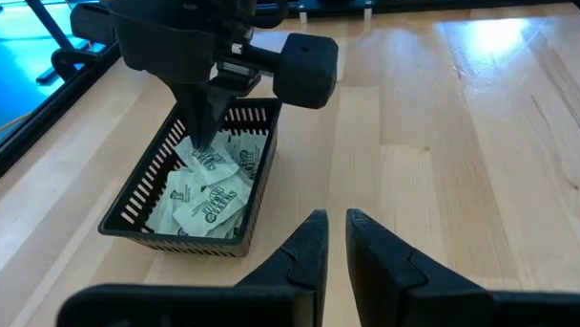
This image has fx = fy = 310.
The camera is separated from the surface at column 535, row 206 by 250mm.
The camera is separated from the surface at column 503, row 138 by 305mm.
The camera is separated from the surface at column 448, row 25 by 474mm.
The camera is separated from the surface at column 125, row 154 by 365mm.
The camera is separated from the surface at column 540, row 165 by 275mm.
